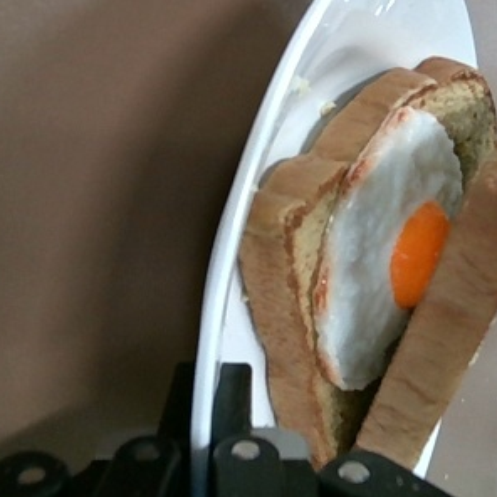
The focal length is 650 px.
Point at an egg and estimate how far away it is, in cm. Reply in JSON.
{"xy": [402, 190], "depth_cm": 18.7}
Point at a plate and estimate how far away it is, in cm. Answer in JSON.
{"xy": [390, 9], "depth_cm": 20.3}
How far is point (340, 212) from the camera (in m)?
0.169
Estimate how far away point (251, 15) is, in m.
0.182
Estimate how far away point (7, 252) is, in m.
0.121
